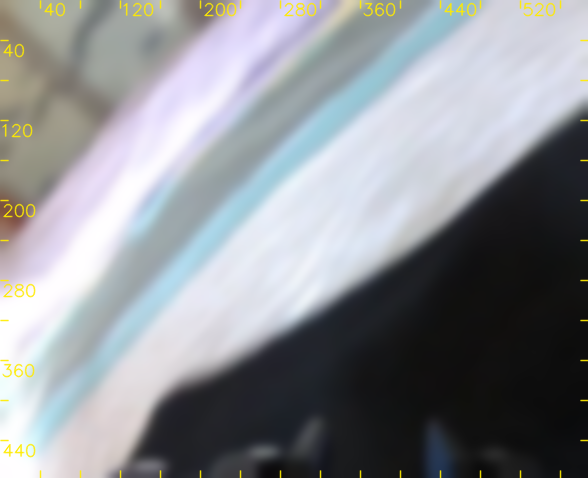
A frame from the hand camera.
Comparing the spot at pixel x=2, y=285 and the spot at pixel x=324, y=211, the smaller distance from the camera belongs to the spot at pixel x=324, y=211.
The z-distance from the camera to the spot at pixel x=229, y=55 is 101.8cm.
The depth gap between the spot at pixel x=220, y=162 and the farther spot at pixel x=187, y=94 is 45.1cm.
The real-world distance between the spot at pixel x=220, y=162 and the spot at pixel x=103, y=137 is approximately 73.7cm.
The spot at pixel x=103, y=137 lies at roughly 121.0cm from the camera.
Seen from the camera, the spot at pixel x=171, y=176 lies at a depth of 76.0cm.
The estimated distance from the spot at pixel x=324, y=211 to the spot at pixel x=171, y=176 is 48.0cm.
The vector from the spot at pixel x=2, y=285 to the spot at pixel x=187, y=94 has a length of 70.2cm.
